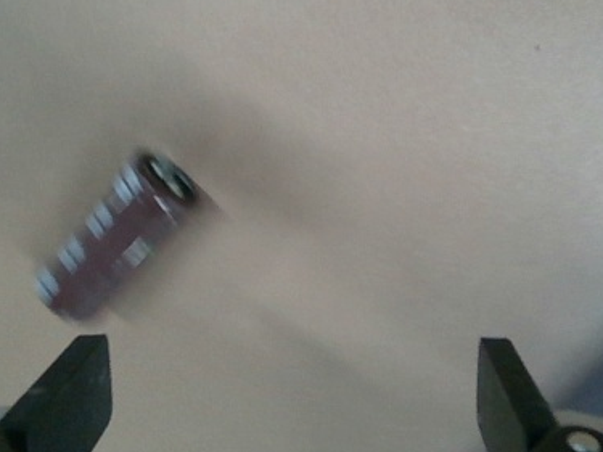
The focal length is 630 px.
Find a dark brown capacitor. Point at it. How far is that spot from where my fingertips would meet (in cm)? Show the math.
Where the fingertips would meet: at (294, 371), depth ~ 16.4 cm
Dark brown capacitor: at (114, 237), depth ~ 21.8 cm
Forward = object depth - fingertip depth = 21.8 - 16.4 = 5.4 cm
Right of the fingertips ~ -6.6 cm
Down from the fingertips ~ -2.7 cm
Straight-line distance = sqrt(forward**2 + right**2 + down**2) = sqrt(5.4**2 + (-6.6)**2 + (-2.7)**2) = 8.9 cm
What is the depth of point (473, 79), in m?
0.233
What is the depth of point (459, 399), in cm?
25.6
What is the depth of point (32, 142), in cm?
24.0
